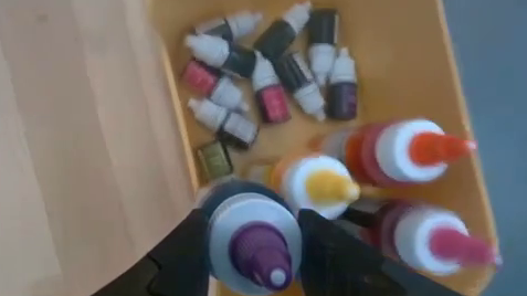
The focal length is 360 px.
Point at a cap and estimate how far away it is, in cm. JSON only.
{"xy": [261, 259], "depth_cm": 8.3}
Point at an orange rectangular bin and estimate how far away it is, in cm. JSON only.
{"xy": [388, 3], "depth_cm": 20.6}
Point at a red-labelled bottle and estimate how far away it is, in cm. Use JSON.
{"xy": [415, 231], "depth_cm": 16.0}
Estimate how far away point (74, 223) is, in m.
0.234
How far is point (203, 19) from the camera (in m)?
0.230
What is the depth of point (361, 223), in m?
0.193
